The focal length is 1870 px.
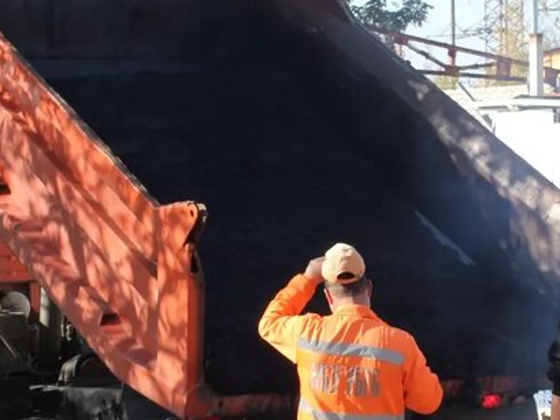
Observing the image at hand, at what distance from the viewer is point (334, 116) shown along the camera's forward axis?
9.74m

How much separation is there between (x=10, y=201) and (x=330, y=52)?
193 centimetres

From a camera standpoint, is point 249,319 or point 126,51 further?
point 126,51

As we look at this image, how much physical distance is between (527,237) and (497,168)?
15.4 inches

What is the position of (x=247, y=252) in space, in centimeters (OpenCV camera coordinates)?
(-15, 19, 841)

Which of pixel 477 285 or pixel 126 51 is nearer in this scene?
pixel 477 285

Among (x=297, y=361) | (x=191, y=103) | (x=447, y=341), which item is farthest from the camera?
(x=191, y=103)

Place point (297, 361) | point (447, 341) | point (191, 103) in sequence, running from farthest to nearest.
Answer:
point (191, 103) → point (447, 341) → point (297, 361)

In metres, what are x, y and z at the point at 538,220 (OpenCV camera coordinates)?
(1.18, 0.05, 8.44)

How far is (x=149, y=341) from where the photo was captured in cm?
783

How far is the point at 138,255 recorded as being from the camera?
7895 mm

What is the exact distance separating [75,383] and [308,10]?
2.36m

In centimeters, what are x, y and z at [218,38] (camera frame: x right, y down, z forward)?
(-33, -93, 1026)

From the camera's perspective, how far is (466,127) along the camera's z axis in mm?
8932

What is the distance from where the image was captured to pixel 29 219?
345 inches

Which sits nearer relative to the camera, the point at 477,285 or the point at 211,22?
the point at 477,285

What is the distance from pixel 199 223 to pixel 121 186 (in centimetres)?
69

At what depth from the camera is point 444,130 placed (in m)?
9.04

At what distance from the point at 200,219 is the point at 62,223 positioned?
128 cm

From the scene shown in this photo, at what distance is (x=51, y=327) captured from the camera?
9.80m

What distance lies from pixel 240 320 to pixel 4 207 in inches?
63.4

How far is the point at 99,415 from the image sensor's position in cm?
872

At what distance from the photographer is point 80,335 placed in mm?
8652
